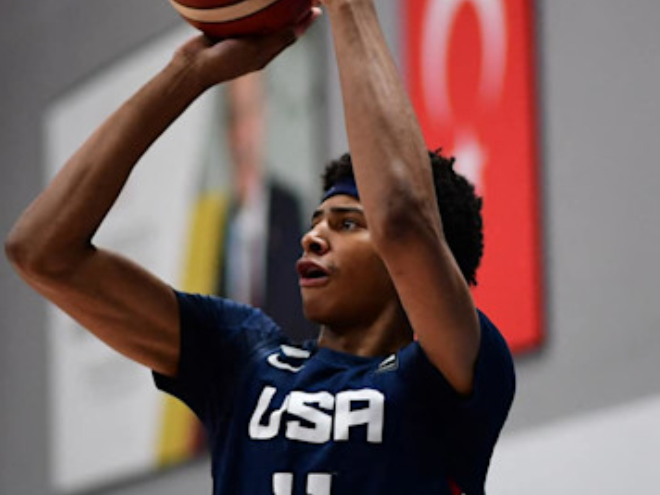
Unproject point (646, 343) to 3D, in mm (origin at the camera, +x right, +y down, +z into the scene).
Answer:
(1349, 411, 17902)

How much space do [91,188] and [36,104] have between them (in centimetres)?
2343

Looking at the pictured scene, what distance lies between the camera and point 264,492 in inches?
252

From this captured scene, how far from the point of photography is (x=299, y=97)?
23309 millimetres

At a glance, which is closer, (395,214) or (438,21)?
(395,214)

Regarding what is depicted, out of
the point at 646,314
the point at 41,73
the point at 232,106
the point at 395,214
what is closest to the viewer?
the point at 395,214

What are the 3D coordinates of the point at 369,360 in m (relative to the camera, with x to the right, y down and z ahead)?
(0.06, 0.18, 6.72)

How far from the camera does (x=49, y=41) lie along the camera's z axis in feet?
97.4

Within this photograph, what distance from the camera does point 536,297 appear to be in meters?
19.1

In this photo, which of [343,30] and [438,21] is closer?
[343,30]

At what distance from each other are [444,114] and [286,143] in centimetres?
307

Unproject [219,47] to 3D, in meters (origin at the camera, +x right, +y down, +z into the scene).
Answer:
(-0.18, -0.33, 6.94)

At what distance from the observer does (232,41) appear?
7012 mm

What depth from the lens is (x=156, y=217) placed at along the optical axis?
1024 inches

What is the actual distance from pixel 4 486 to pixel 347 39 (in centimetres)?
2427

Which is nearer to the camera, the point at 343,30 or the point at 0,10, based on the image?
the point at 343,30

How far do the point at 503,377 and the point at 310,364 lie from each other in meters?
0.40

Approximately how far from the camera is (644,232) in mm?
17990

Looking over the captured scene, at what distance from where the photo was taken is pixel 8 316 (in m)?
30.6

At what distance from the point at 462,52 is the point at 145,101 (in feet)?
45.0

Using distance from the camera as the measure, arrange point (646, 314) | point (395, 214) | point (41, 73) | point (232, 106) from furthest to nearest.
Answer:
1. point (41, 73)
2. point (232, 106)
3. point (646, 314)
4. point (395, 214)

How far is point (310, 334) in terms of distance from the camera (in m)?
21.8

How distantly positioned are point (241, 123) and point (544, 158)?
5.30 meters
